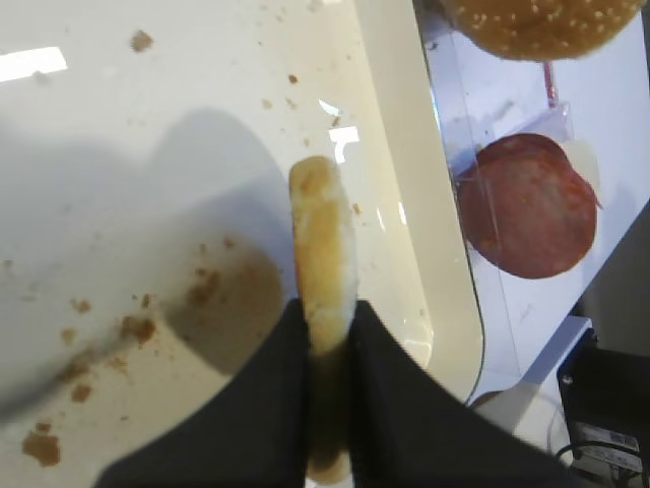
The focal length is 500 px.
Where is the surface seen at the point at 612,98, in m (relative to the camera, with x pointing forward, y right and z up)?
(0.469, 0.268, 0.114)

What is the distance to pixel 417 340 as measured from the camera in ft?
0.831

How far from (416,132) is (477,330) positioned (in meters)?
0.104

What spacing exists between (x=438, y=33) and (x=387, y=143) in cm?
5.3

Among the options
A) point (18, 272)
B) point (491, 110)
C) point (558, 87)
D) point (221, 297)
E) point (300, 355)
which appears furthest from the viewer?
point (558, 87)

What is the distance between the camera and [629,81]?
50.3 cm

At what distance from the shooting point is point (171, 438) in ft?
0.209

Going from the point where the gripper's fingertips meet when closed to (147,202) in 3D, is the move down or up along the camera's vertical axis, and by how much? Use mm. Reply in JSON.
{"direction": "up", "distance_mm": 33}

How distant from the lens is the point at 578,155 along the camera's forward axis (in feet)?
0.854

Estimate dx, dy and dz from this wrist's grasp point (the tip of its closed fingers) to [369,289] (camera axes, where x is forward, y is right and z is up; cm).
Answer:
(10.6, 1.9, -0.3)

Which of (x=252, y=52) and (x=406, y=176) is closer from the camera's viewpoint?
(x=252, y=52)

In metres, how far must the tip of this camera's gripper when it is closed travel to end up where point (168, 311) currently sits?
0.064

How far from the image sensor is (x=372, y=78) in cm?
22.7

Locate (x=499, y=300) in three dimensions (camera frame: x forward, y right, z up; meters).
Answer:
(0.256, 0.089, -0.041)

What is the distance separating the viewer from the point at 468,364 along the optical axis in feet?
0.826

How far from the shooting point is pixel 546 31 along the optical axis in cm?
20.5

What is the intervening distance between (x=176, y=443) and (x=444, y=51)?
205mm

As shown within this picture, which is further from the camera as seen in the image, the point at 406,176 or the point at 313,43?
the point at 406,176

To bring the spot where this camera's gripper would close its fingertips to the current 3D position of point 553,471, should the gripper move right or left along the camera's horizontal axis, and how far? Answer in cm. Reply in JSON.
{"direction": "right", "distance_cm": 2.3}

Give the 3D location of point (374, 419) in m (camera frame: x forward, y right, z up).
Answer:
(0.069, 0.007, -0.027)

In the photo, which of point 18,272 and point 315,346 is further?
point 18,272

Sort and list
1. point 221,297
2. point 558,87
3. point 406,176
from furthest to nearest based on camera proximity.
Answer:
point 558,87 > point 406,176 > point 221,297

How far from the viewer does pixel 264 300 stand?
0.185m

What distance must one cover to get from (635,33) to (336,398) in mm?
572

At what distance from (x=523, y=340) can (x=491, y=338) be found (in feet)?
0.341

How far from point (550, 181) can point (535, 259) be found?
0.040m

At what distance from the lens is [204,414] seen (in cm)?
7.0
